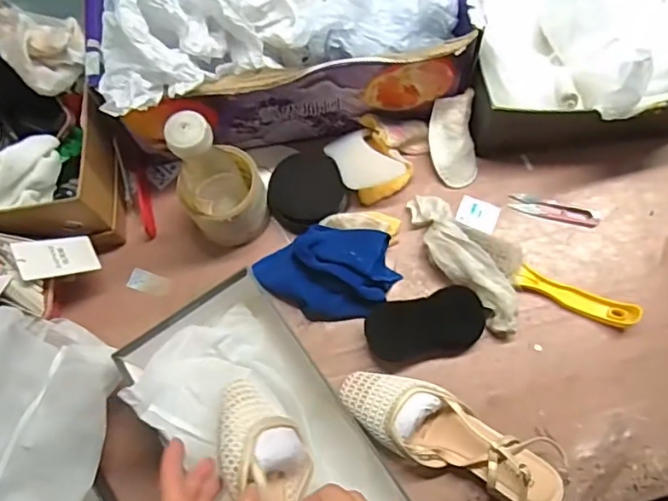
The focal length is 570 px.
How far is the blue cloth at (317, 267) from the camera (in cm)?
63.1
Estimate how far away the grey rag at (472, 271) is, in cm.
63.1
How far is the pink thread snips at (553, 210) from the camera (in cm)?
66.9
